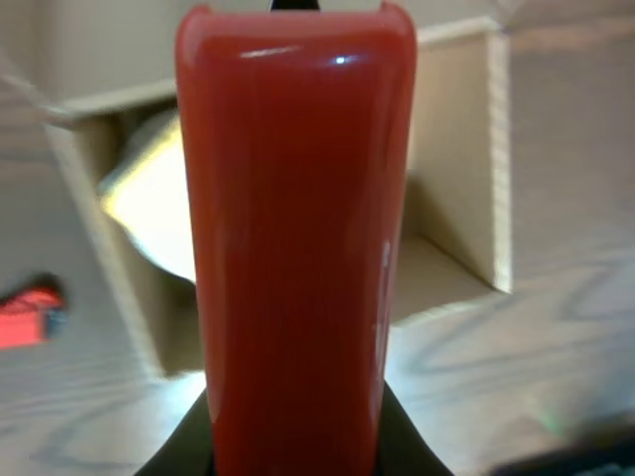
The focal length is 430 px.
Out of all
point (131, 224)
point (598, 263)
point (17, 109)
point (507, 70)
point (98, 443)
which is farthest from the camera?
point (598, 263)

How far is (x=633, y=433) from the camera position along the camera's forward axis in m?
0.45

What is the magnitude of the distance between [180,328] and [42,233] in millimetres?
115

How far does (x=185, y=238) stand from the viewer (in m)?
0.20

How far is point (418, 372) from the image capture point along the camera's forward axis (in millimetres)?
372

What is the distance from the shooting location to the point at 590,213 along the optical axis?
354mm

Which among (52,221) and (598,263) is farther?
(598,263)

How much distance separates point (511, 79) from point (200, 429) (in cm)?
31.4

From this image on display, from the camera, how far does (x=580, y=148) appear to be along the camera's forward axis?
1.091ft

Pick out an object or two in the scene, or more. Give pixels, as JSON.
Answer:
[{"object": "glossy red bar", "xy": [296, 238]}]

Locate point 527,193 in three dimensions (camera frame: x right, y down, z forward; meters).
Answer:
(0.158, -0.034, 0.336)

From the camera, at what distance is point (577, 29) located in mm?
302

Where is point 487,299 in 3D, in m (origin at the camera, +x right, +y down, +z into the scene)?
(0.091, 0.033, 0.237)

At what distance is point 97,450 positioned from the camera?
0.33 meters

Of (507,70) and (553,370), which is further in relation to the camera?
(553,370)

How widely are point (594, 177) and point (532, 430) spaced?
0.24 meters

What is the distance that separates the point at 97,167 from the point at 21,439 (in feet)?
0.85

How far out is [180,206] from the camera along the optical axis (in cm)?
19.0
